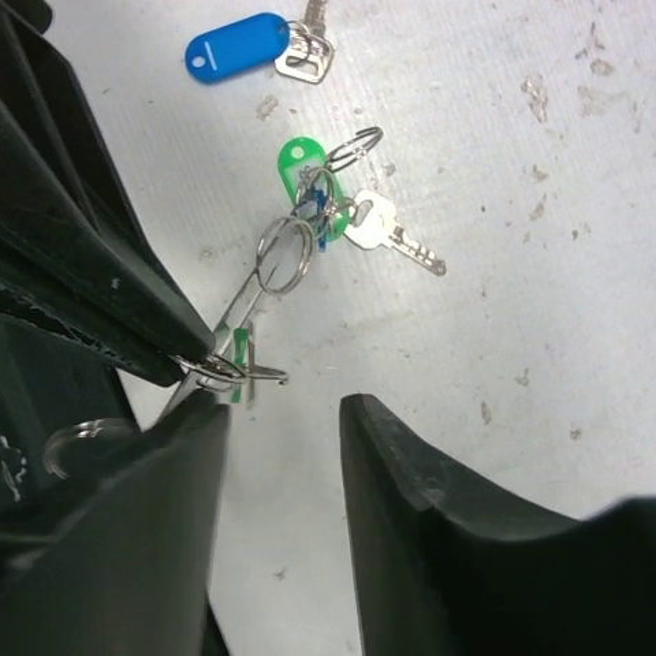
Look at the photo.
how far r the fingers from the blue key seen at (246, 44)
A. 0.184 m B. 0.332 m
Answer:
A
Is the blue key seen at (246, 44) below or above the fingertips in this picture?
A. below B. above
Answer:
B
